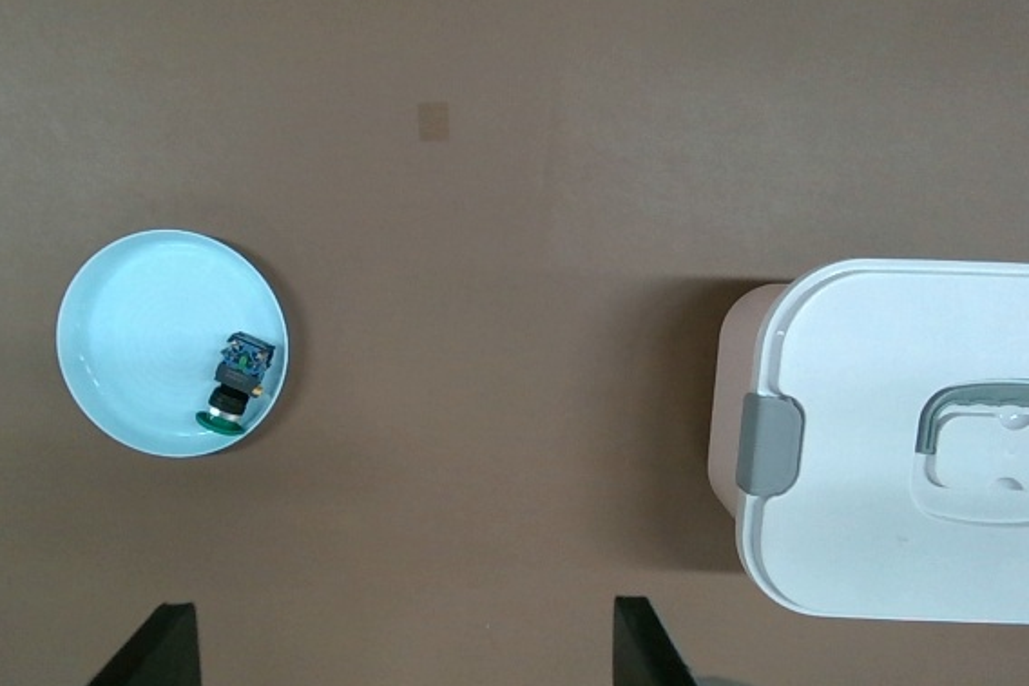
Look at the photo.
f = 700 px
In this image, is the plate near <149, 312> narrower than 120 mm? No.
